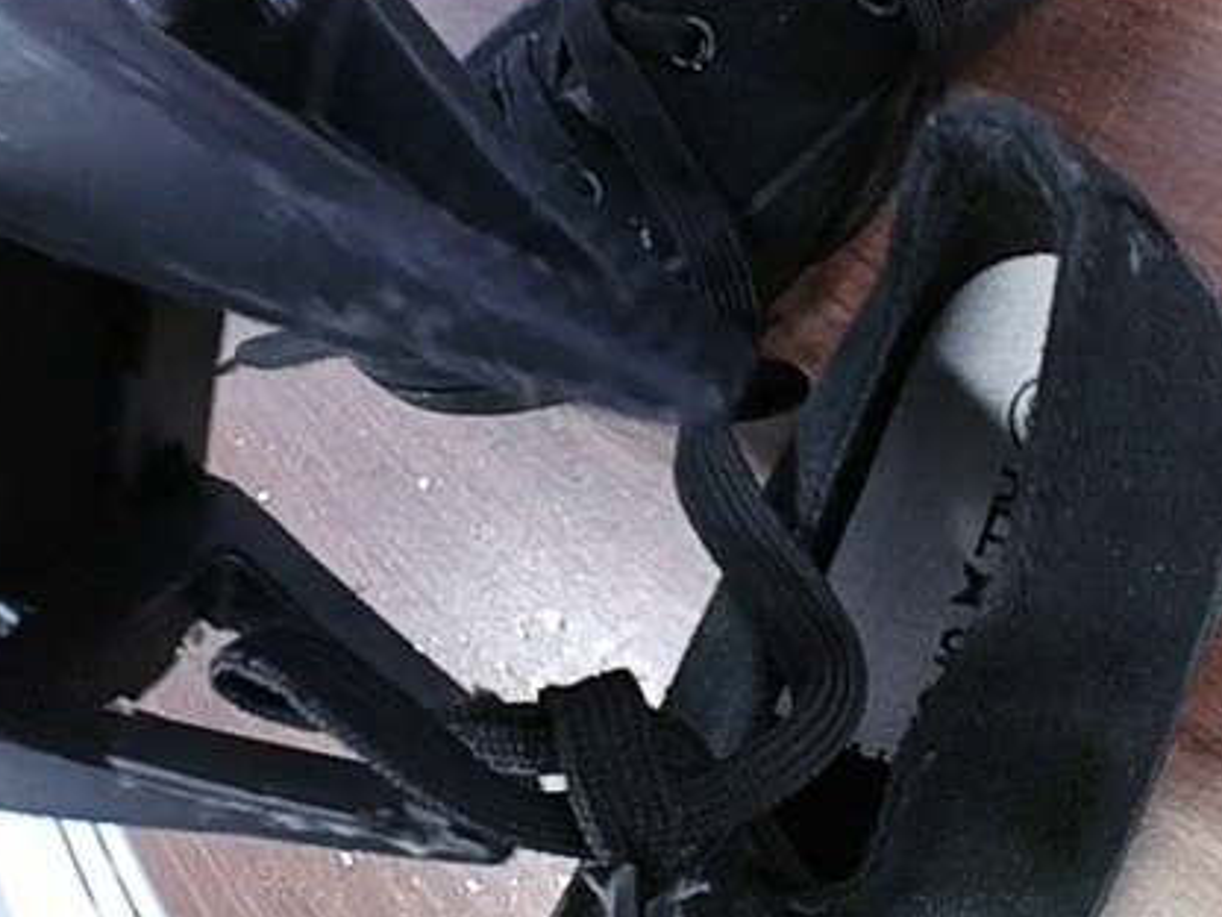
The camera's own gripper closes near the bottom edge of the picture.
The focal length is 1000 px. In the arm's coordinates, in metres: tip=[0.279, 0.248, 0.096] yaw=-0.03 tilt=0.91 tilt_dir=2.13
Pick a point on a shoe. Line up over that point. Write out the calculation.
Shoe: at (1091, 439)
Going straight down, the gripper lands at: (788, 855)
Offset right in the image ≈ 0.044 m
Offset up in the image ≈ 0.047 m
Image right, in the arm's axes = (cos(yaw), sin(yaw)) = (cos(-0.03), sin(-0.03)) = (1.000, -0.030)
Image up, in the arm's axes = (-sin(yaw), cos(yaw)) = (0.030, 1.000)
Move = offset right × image right + offset up × image up = 0.044 × (1.000, -0.030) + 0.047 × (0.030, 1.000) = (0.045, 0.046) m
Goal = tip + move = (0.279, 0.248) + (0.045, 0.046) = (0.324, 0.294) m
Distance to move = √(0.045² + 0.046²) = 0.064 m
Lined up before the move (within 0.02 m)? 0.064 ≥ 0.02, so no
